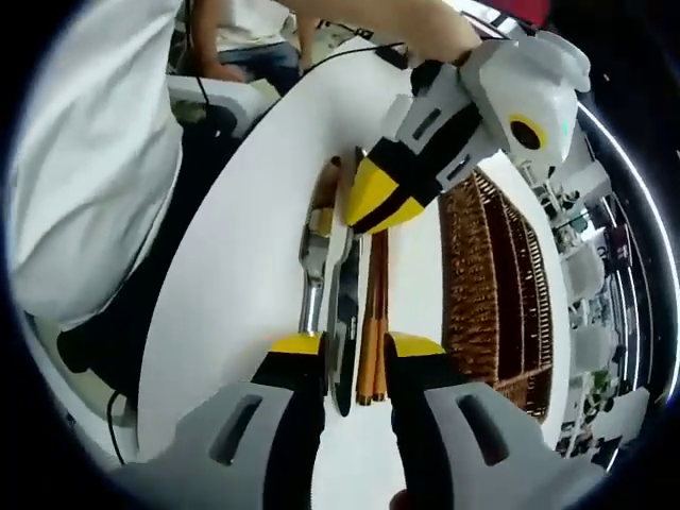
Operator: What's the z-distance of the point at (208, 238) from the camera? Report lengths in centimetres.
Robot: 11.6 centimetres.
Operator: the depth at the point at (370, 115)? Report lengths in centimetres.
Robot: 25.9 centimetres.
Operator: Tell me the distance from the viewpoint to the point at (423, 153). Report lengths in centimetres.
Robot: 13.9 centimetres.
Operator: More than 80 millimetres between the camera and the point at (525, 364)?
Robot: Yes.
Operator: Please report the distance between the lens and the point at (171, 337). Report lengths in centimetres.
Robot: 8.3 centimetres.
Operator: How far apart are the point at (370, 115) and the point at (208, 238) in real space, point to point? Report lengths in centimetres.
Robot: 24.0 centimetres.
